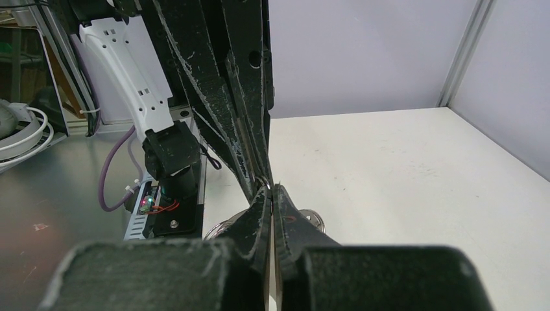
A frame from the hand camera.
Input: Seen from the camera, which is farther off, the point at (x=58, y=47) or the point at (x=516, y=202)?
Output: the point at (x=58, y=47)
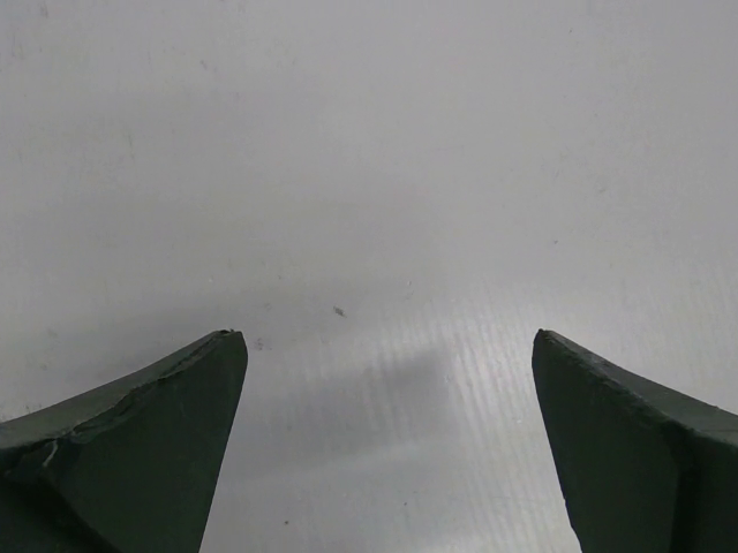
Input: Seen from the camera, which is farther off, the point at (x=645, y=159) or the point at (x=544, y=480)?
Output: the point at (x=645, y=159)
